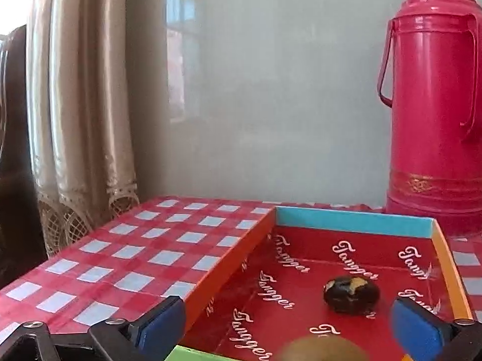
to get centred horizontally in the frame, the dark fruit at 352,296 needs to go left.
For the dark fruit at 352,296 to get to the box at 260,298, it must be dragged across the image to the left.
